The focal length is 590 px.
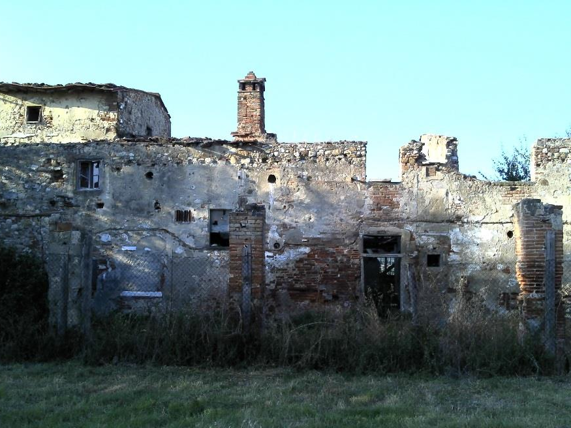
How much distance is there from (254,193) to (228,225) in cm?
95

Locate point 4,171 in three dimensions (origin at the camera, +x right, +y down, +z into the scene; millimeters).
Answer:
(-6504, -991, 13706)

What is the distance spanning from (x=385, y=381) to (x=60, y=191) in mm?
9591

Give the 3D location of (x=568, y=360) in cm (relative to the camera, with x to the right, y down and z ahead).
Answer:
(358, 185, 741)

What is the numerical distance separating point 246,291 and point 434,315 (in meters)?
2.58

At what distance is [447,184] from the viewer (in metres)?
13.3

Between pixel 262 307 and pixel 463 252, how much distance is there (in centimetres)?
646

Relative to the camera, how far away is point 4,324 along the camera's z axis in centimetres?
870

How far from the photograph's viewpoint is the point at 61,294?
8588 mm

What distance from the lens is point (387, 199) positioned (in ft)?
43.6

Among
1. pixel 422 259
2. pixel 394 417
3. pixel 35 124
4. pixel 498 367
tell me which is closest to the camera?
pixel 394 417

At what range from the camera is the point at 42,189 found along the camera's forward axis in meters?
13.6

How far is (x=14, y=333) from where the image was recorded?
8.30 metres

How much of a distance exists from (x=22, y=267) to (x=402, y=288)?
7838 mm

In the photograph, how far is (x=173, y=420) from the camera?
5.39 meters

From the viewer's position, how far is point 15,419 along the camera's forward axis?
5447 millimetres

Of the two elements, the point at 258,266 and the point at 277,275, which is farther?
the point at 277,275

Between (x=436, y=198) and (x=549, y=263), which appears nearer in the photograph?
(x=549, y=263)

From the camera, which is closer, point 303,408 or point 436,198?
point 303,408

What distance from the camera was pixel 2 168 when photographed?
13.7m

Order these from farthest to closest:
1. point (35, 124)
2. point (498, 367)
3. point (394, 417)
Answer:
point (35, 124), point (498, 367), point (394, 417)

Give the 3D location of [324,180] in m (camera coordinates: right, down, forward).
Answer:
(0.89, -0.77, 13.40)

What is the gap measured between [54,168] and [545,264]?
10.7 meters
